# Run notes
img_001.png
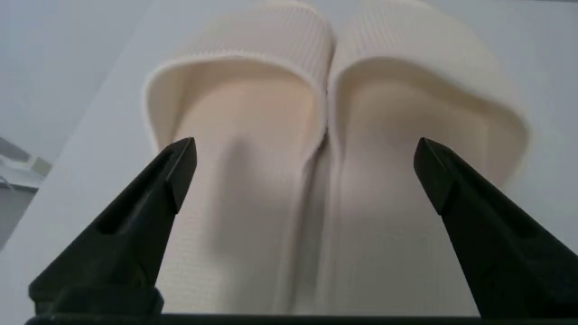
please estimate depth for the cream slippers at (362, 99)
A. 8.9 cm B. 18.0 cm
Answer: B
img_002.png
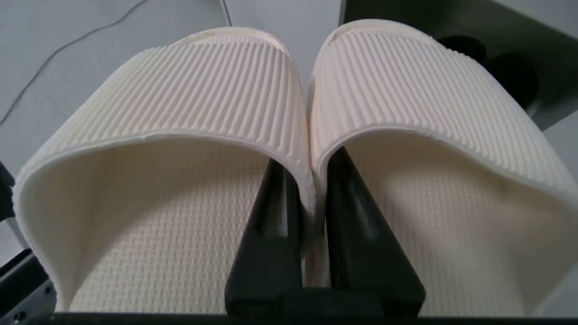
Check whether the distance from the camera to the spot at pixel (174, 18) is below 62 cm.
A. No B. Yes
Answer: A
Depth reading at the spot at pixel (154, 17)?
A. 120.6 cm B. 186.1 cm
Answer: A
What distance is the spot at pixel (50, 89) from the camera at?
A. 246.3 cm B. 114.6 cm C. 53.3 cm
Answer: B
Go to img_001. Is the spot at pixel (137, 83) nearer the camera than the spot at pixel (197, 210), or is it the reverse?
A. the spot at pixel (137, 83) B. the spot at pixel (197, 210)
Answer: B
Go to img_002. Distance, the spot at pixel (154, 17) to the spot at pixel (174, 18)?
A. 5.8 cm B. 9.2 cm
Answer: B
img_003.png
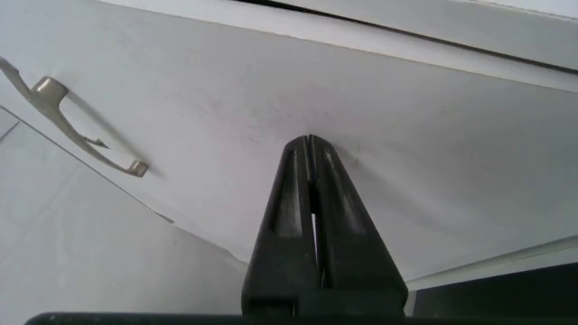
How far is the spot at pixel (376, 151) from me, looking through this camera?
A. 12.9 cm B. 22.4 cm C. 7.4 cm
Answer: A
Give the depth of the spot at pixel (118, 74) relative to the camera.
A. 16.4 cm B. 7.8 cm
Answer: A
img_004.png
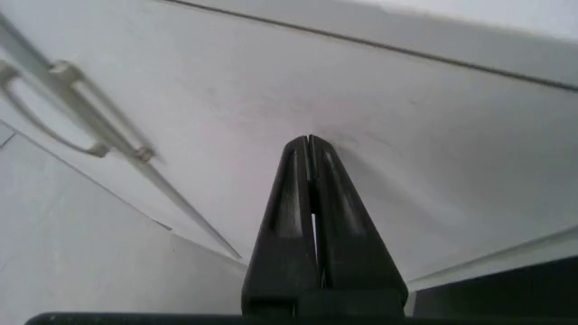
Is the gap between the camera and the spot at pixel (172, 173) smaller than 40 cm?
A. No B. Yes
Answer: B
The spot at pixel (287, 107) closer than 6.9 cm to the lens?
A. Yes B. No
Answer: B
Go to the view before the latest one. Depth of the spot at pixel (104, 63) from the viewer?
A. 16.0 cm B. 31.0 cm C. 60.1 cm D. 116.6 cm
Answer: A
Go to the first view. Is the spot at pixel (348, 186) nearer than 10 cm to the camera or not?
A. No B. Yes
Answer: A
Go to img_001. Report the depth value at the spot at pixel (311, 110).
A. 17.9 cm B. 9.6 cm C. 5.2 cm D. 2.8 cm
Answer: A
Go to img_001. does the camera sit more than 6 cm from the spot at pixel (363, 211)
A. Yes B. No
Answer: A
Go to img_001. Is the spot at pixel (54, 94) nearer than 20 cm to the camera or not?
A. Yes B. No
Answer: B
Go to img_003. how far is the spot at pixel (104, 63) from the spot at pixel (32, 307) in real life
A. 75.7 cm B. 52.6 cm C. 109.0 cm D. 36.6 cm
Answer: C
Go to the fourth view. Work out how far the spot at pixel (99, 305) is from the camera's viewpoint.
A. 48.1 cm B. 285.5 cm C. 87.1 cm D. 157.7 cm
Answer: C
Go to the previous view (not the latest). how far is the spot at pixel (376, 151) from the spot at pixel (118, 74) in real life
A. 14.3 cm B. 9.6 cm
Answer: A
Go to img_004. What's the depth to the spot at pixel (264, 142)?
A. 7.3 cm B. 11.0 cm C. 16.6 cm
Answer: C
